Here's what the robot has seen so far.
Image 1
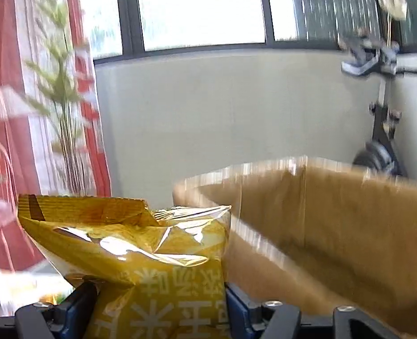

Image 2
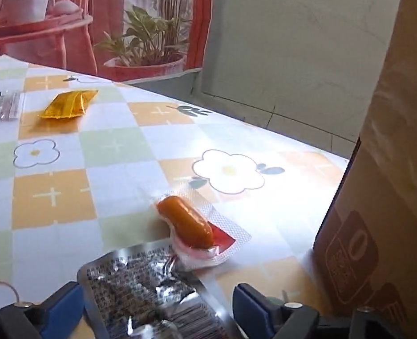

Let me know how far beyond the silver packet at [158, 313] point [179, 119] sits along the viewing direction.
6.9 inches.
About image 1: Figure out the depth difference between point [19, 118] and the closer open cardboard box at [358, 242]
28.6 inches.
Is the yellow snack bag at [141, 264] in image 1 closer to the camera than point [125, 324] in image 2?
Yep.
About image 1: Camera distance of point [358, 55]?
46.7 inches.
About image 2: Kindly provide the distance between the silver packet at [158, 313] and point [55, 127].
8.1 inches.
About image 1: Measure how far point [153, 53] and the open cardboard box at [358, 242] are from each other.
61.4 inches.
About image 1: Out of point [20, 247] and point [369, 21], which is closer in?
Point [20, 247].
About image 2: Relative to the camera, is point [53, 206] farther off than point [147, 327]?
Yep.
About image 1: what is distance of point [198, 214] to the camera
5.9 inches.
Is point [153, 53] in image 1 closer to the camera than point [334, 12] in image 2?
Nope.
